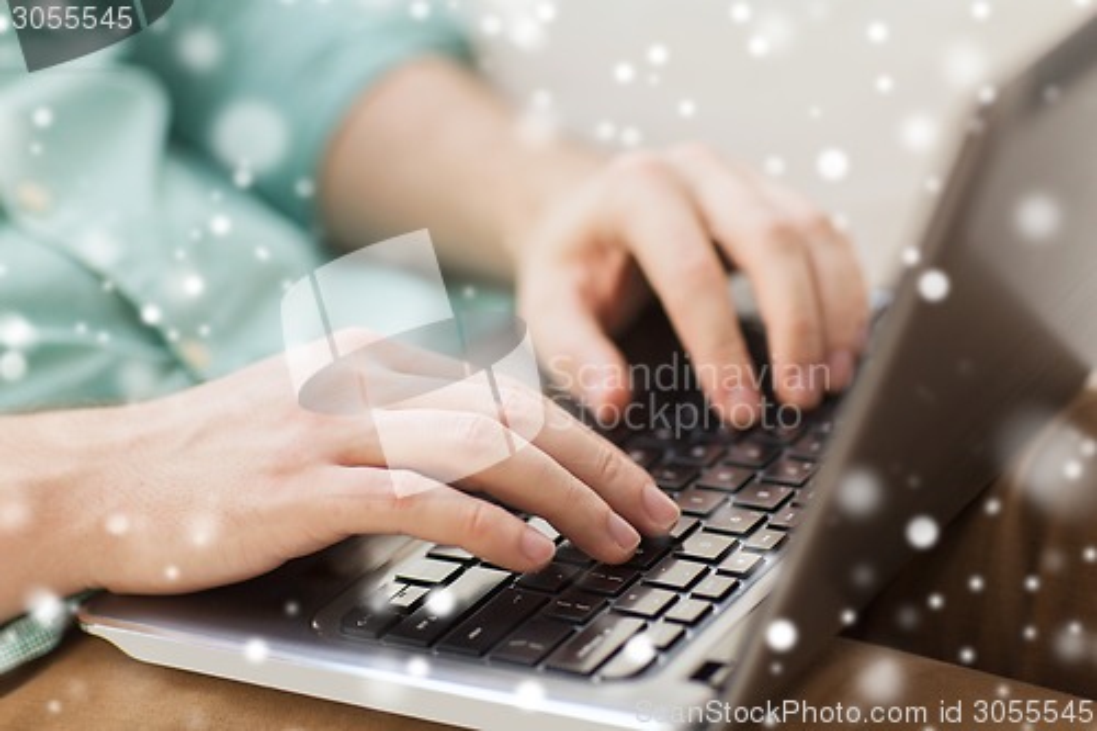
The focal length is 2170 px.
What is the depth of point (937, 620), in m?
1.021
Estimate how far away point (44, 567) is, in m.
0.966
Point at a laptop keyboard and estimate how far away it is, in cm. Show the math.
Pixel: (621, 595)
Edge pixels: (345, 635), (815, 473)
Size in the image = √((815 - 345)² + (635 - 473)²) = 497 px
Actual size ≈ 21.0 cm
Depth = focal length × actual size / size in the image = 2170 × 21.0 / 497 = 91.7 cm
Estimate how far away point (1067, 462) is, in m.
1.002
